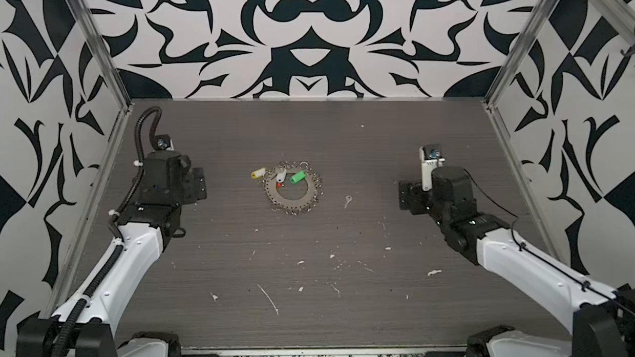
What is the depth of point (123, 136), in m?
1.186
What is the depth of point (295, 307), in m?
0.839
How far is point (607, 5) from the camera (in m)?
0.792
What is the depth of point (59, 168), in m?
0.946
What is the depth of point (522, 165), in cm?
113.2
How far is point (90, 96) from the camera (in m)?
1.084
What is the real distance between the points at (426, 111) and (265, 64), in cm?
54.8
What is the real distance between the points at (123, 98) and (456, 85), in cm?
106.4
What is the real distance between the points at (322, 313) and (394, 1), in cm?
78.8
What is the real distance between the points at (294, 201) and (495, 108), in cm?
76.6
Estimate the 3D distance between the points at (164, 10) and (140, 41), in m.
0.137
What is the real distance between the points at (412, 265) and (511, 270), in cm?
35.5
